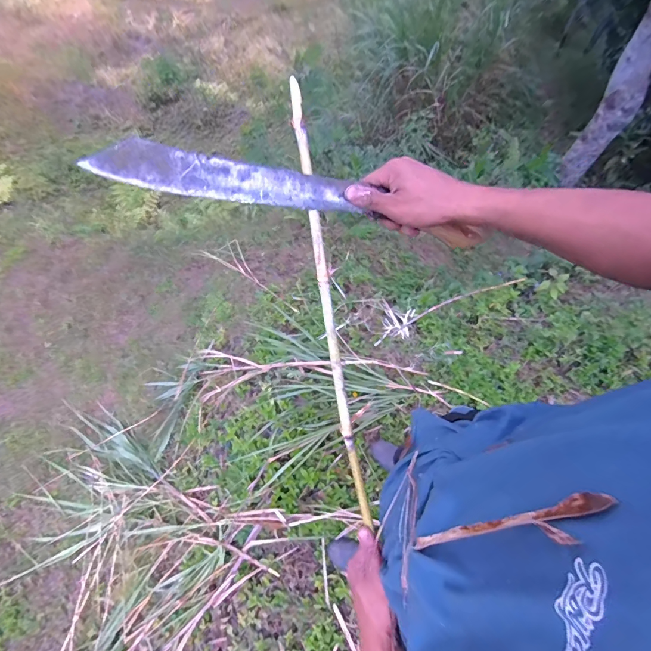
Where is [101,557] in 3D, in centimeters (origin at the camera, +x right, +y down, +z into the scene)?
(-131.0, 135.5, 223.5)

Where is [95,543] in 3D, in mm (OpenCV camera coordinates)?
(-1369, 1302, 2282)

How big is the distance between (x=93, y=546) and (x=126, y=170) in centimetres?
268.3

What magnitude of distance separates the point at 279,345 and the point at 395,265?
4.372ft

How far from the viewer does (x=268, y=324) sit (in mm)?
2025

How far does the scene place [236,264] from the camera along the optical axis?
104.01 inches

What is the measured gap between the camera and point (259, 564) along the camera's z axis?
1325mm

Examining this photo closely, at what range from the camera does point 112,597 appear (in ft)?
6.842

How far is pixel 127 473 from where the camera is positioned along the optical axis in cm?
234.2

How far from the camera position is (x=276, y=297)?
2194 mm

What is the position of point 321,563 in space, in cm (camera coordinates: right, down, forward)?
(-1.5, 81.0, 130.4)

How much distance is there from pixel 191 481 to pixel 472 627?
184.9 cm

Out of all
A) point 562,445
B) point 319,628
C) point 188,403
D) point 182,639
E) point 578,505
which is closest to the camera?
point 578,505

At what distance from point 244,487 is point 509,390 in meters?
1.114

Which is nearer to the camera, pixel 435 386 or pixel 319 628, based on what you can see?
pixel 319 628

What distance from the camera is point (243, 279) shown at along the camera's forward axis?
248.4cm

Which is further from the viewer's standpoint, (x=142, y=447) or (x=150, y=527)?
(x=142, y=447)

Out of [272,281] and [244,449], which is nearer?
[244,449]

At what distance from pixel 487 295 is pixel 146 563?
81.57 inches

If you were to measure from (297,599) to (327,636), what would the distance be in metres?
0.146

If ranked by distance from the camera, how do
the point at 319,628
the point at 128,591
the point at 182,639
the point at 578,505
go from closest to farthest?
the point at 578,505 < the point at 319,628 < the point at 182,639 < the point at 128,591

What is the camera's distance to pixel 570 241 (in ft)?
1.226

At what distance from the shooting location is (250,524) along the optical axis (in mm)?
1414
